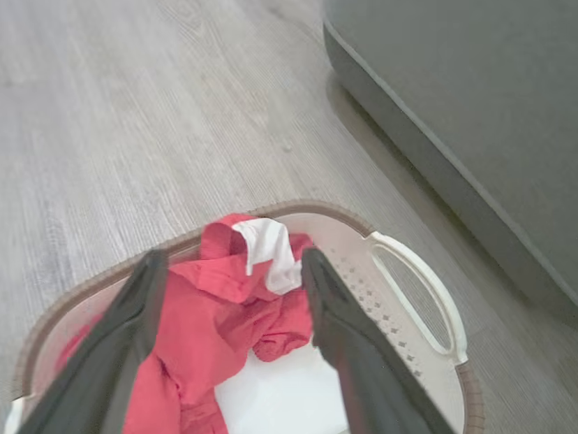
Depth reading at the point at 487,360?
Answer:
about 0.445 m
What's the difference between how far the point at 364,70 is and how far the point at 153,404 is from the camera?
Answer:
about 0.228 m
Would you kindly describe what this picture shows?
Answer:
Two dark gripper fingers are positioned over a light-coloured basket with crumpled red and white fabric inside, on a pale wood-look floor beside a grey upholstered piece of furniture.
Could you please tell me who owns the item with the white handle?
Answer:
I'm sorry, but the photo doesn't show who owns it.
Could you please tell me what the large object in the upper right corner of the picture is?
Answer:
It looks like part of a piece of grey upholstered furniture, perhaps a sofa.
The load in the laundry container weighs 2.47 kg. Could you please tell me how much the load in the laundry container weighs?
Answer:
It weighs 2.47 kg.
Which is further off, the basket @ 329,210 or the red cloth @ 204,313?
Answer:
the basket
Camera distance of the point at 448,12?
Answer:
about 0.353 m
